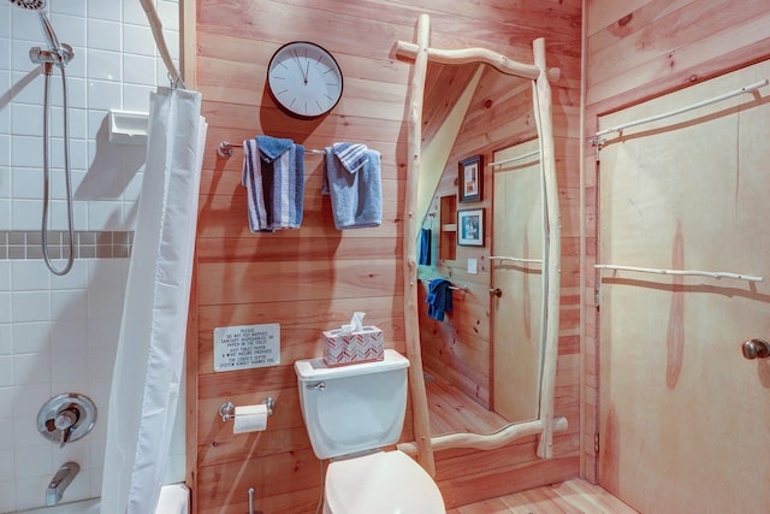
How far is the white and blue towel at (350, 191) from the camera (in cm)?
155.5
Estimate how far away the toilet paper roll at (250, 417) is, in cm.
145.2
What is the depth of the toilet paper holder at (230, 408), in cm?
151.2
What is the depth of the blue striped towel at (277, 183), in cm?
144.0
